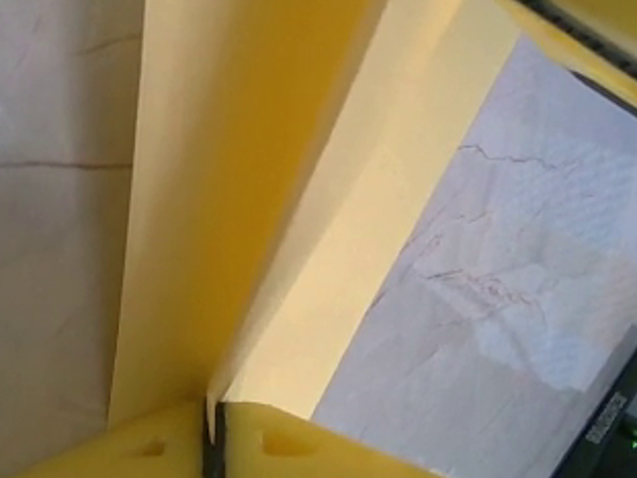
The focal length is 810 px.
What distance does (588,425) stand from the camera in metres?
0.40

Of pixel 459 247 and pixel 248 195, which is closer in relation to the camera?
pixel 248 195

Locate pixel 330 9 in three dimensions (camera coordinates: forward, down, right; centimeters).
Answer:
(7.2, -2.1, 0.1)

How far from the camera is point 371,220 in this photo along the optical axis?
4.44 inches

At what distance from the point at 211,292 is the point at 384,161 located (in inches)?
1.39

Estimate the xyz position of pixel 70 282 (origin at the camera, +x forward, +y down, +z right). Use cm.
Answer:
(6.9, 0.4, -2.2)

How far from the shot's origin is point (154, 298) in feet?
0.26

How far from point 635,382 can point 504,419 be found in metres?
0.22

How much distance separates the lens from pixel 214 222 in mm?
80

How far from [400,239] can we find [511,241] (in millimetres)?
65

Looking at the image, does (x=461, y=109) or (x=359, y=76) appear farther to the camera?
(x=461, y=109)

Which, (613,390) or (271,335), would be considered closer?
(271,335)

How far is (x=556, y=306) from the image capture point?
246mm

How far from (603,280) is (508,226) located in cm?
13.4

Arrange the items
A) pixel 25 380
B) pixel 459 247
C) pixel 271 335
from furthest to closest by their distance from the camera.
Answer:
pixel 459 247
pixel 271 335
pixel 25 380

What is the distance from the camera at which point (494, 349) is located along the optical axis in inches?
8.03

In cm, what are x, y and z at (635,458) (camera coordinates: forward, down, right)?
(39.3, 9.6, 13.9)

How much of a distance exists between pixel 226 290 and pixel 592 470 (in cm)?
33.7

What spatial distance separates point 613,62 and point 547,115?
0.350 ft

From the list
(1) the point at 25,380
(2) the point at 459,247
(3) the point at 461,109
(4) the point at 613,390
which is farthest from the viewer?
(4) the point at 613,390

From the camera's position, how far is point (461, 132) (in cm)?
12.8

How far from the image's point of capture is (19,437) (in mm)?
72

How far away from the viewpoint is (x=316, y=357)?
11.7 centimetres
